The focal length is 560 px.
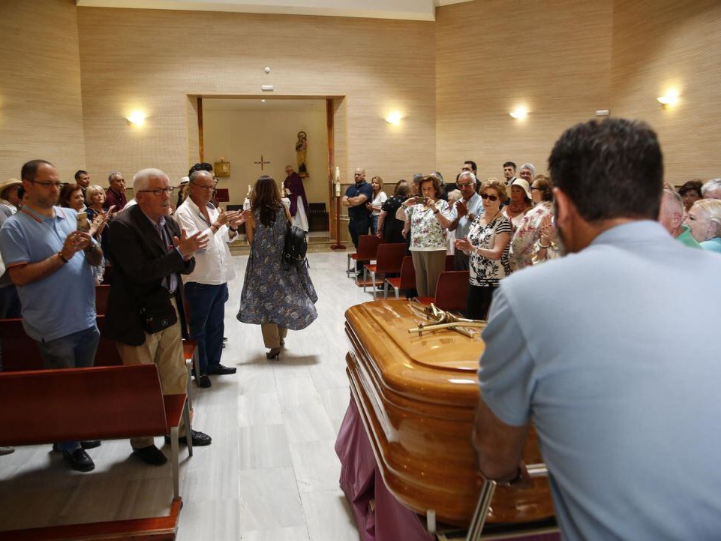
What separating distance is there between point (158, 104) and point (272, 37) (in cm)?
271

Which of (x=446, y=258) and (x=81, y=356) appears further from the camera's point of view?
(x=446, y=258)

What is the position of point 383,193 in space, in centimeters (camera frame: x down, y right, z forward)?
(-139, 41, 1022)

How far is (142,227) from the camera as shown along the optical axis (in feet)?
9.96

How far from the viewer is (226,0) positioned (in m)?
10.8

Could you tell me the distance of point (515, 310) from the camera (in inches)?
38.7

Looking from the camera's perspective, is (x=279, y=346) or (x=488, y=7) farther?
(x=488, y=7)

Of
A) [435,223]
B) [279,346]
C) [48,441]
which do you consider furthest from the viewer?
[435,223]

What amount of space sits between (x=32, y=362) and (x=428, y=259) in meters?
3.92

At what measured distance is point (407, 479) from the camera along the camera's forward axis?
157 centimetres

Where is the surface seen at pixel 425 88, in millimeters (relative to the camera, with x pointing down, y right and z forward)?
(-4051, 1437, 12580)

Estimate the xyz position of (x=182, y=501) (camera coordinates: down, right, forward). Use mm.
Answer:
(1154, -889, 2802)

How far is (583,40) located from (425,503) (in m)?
12.3

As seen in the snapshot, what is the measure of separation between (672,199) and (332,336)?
3.80 metres

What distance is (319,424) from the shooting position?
3.73 metres

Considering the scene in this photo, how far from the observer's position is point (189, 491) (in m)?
2.90

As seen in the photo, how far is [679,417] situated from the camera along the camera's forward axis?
0.91 m

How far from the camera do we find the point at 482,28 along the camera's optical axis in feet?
40.0

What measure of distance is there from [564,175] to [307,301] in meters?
4.13

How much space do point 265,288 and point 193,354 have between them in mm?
988

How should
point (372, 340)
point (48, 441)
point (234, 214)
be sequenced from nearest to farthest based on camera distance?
point (372, 340)
point (48, 441)
point (234, 214)

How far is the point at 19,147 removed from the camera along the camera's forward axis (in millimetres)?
9985

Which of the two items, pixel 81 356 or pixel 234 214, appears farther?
pixel 234 214
